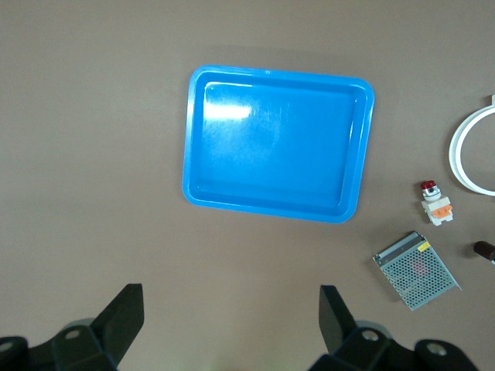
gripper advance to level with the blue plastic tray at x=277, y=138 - 42.8 cm
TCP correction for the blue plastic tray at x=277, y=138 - 6.2 cm right / 12.2 cm up
